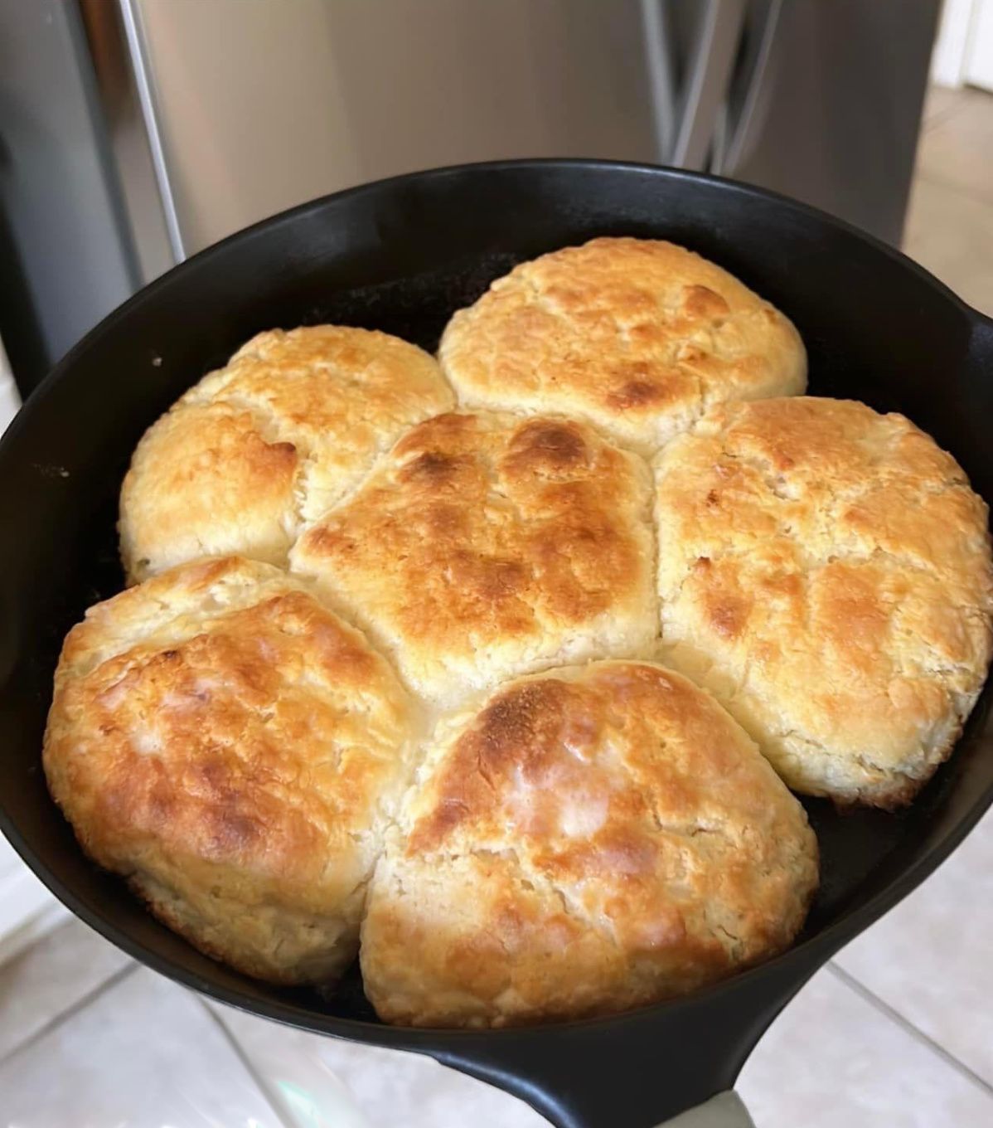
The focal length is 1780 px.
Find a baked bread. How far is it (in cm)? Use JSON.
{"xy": [584, 854], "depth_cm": 36.8}
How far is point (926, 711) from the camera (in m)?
0.396
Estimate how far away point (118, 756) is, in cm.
39.1
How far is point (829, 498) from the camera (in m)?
0.429
